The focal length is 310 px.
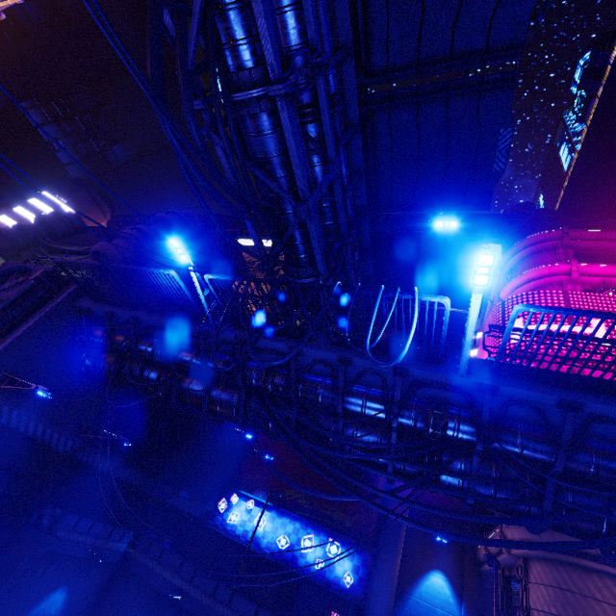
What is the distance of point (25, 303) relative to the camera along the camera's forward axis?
1230cm

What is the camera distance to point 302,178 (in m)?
7.13

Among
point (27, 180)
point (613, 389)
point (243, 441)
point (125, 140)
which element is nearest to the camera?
point (613, 389)

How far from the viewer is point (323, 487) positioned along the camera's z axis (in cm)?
2464

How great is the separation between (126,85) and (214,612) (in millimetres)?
93369

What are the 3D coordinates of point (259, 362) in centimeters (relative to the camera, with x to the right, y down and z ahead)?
(-91, 102, 578)

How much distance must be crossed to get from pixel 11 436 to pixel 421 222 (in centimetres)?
1873

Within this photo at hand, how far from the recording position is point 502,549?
55.7ft

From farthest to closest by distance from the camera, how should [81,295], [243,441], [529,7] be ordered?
[243,441]
[81,295]
[529,7]

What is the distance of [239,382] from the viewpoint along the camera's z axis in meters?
10.1

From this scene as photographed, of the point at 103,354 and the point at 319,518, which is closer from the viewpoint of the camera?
the point at 103,354

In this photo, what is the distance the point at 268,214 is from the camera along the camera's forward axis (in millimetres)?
8352

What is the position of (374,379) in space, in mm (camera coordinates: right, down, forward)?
(1931, 2070, 8891)

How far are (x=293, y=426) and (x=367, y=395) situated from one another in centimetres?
264

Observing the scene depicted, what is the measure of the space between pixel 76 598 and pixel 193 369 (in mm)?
15243

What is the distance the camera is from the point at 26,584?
13445mm

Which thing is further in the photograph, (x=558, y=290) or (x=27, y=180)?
(x=27, y=180)

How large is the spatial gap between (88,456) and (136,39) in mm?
81824

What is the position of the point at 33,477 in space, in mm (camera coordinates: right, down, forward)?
(-13264, 8200, 14867)

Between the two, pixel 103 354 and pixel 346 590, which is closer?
pixel 103 354

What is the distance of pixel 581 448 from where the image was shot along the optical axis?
6688 millimetres

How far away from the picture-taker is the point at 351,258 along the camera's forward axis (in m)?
11.4

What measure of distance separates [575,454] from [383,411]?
4.07m
